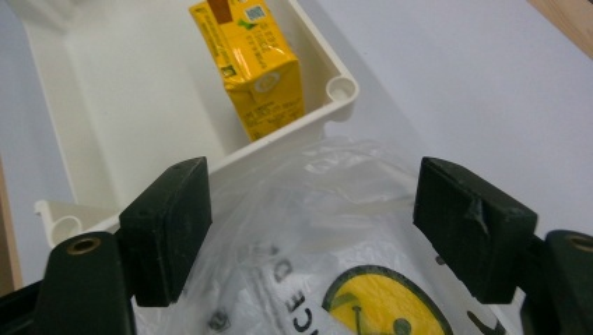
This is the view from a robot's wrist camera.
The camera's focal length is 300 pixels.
<question>Distance, the surface at [347, 20] to the surface at [214, 113]?</question>
<answer>155 millimeters</answer>
<question>The surface at [175, 246] and the surface at [465, 309]: which one is nearer to the camera?</question>
<answer>the surface at [175, 246]</answer>
<question>Is the surface at [347, 20] located more distant from the camera compared to the surface at [238, 256]? Write 1 for yes and 0 for no.</question>
<answer>1</answer>
